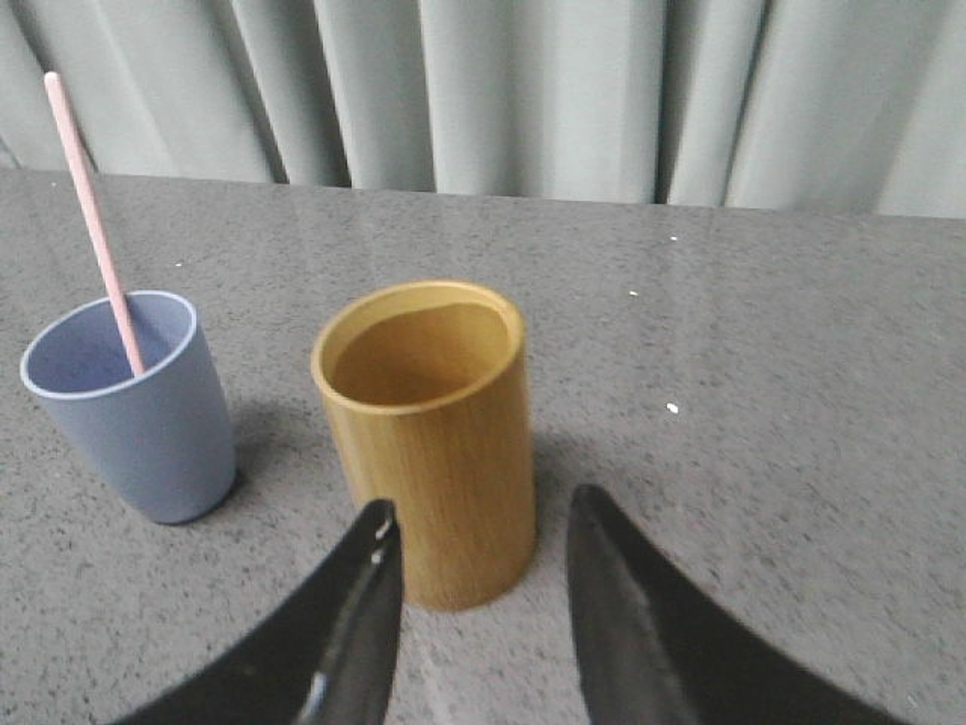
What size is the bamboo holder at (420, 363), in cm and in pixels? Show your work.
Physical span ≈ 14.3 cm
Edge pixels: (414, 283), (432, 607)
Span in the image = √((432 - 414)² + (607 - 283)²) = 324 px
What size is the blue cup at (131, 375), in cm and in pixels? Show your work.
Physical span ≈ 11.8 cm
Edge pixels: (80, 308), (224, 496)
Span in the image = √((224 - 80)² + (496 - 308)²) = 237 px
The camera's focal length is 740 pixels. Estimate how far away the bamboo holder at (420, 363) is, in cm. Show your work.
Distance from the camera = focal length × physical span / span in the image = 740 × 14.3 / 324 = 32.7 cm
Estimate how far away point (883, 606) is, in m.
0.320
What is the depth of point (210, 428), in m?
0.364
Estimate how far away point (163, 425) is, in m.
0.336
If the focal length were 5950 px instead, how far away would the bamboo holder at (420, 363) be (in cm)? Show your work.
Distance from the camera = focal length × physical span / span in the image = 5950 × 14.3 / 324 = 262.6 cm
